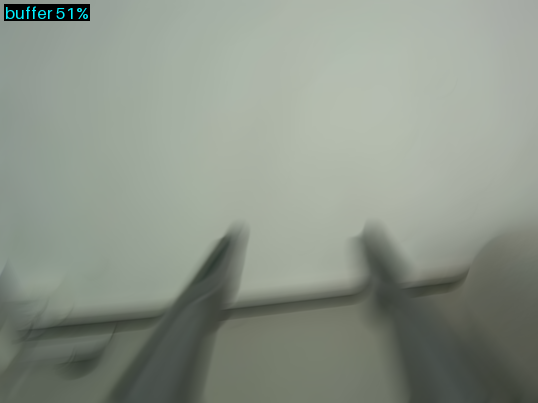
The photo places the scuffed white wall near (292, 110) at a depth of 0.64 m.
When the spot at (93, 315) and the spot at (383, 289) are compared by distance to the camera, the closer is the spot at (383, 289).
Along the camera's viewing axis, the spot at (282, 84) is 0.62 m out.
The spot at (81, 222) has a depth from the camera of 0.68 m.
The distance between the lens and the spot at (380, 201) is 0.74 m.
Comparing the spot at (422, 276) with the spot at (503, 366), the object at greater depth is the spot at (422, 276).
